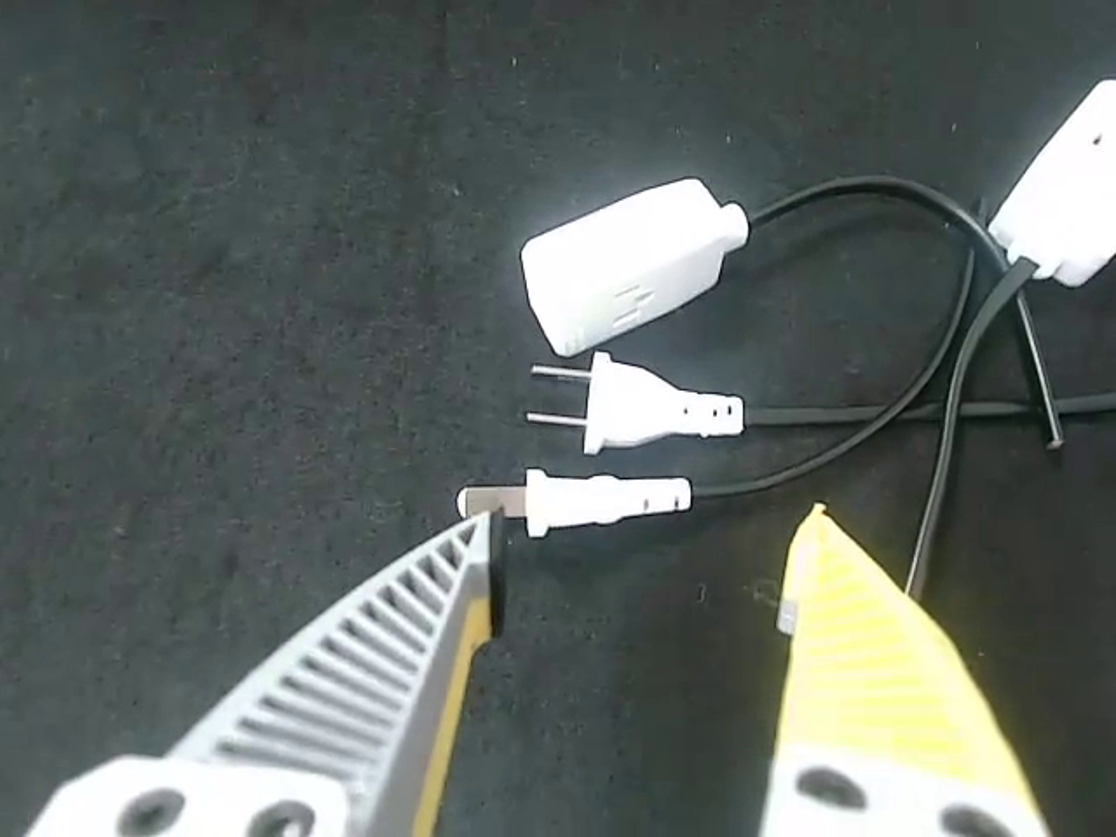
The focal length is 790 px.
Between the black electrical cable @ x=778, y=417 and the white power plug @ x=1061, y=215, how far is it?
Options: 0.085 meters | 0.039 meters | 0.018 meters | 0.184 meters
0.085 meters
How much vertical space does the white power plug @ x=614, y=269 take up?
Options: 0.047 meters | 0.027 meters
0.027 meters
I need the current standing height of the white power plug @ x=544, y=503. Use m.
0.017 meters.
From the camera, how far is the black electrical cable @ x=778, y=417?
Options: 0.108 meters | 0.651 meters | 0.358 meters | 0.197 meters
0.197 meters
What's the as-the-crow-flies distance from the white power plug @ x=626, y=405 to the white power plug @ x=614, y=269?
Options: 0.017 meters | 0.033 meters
0.033 meters
